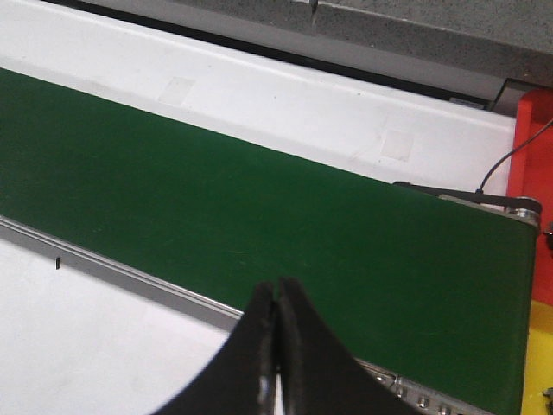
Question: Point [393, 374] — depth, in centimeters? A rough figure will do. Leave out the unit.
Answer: 28

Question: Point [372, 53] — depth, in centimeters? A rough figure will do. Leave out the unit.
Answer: 51

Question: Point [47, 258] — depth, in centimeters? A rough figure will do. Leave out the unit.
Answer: 41

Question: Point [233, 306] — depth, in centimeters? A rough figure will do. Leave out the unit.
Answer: 31

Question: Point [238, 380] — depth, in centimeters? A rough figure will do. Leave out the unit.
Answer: 7

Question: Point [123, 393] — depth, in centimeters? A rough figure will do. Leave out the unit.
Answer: 34

